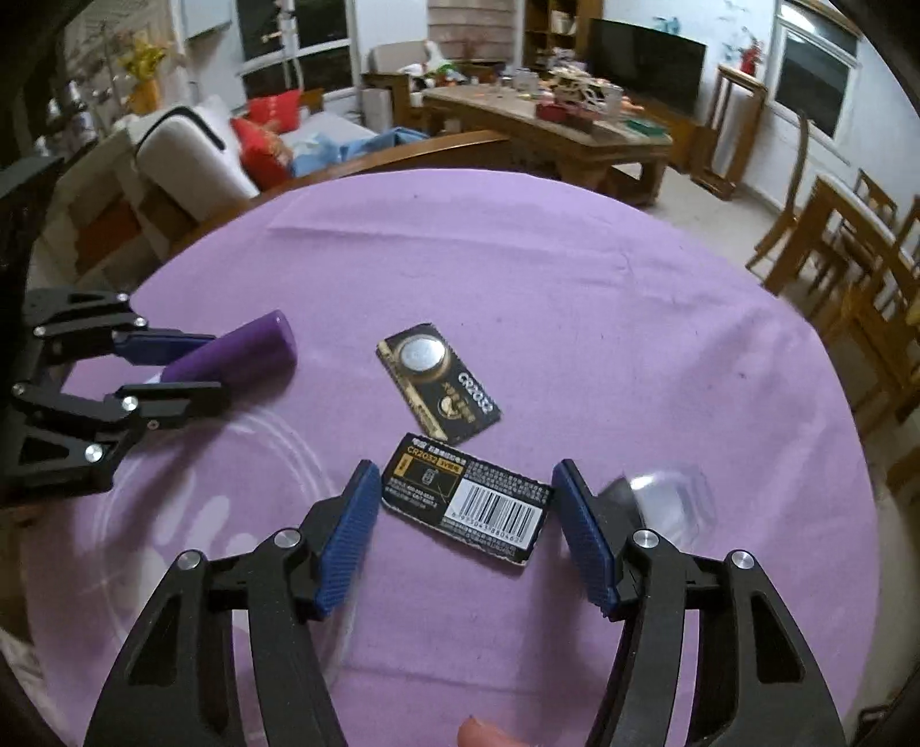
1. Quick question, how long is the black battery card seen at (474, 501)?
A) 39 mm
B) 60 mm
B)
